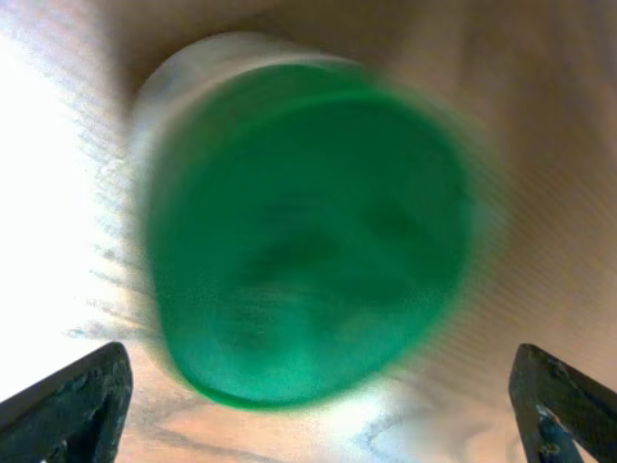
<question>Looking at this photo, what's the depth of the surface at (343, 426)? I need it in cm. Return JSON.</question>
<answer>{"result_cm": 24.3}</answer>
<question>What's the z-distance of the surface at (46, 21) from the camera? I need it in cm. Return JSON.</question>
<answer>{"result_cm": 10.9}</answer>
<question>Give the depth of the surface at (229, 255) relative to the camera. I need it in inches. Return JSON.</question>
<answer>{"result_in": 3.1}</answer>
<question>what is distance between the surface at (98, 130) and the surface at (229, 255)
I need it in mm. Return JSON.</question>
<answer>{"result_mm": 76}</answer>
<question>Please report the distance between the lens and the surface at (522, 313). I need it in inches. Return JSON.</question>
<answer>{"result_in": 10.2}</answer>
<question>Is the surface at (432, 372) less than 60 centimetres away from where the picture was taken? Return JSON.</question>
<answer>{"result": true}</answer>
